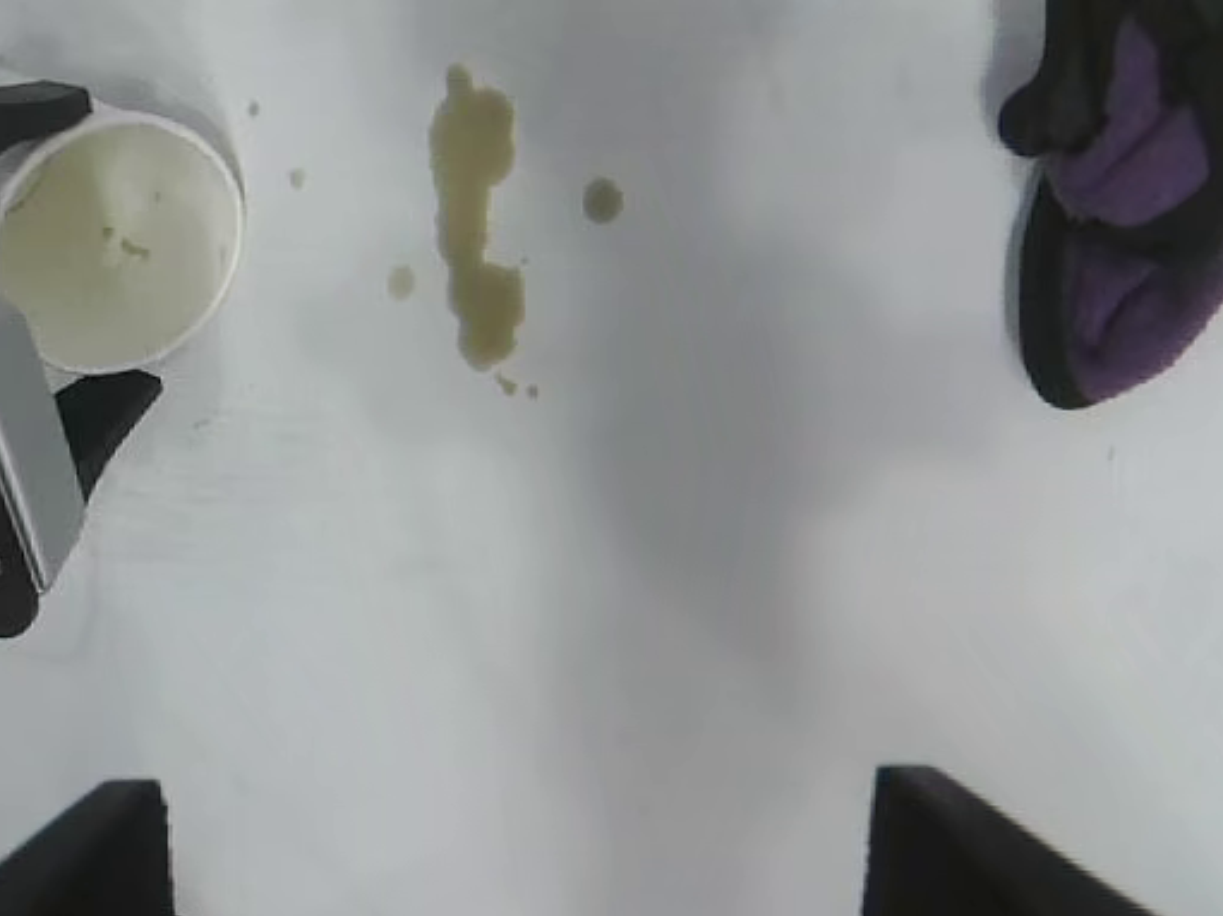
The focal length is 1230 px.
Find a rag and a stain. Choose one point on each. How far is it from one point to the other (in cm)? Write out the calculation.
Rag: pixel (1135, 195), depth: about 22.5 cm
Stain: pixel (483, 240), depth: about 36.2 cm
Difference in the image plane: about 12.2 cm
Depth difference = 36.2 - 22.5 = 13.7 cm
Total distance = sqrt(difference in the image plane^2 + depth difference^2) = sqrt(12.2^2 + 13.7^2) = 18.3 cm
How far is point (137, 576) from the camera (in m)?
0.477
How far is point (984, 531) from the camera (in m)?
0.297
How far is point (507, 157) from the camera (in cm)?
35.2
